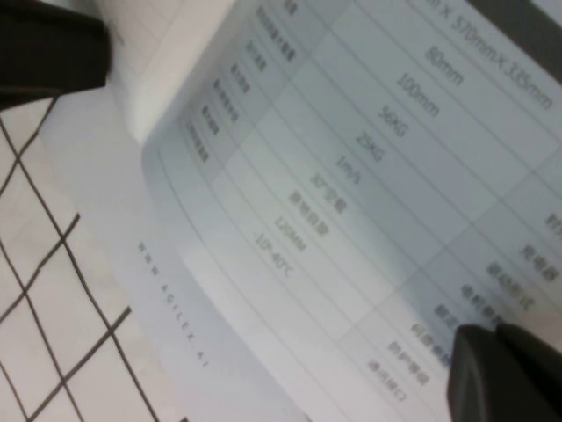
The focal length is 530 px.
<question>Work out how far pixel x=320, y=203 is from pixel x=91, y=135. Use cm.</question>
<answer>About 12.1 centimetres.</answer>
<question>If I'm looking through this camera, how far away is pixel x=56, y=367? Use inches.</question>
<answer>I'd say 9.7 inches.</answer>
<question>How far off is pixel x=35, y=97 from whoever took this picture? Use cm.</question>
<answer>Close to 20.1 centimetres.</answer>
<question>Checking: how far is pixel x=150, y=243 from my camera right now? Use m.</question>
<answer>The depth is 0.208 metres.</answer>
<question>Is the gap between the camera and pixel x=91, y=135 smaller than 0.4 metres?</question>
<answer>Yes.</answer>
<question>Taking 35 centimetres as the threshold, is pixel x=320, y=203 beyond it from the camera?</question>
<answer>No.</answer>
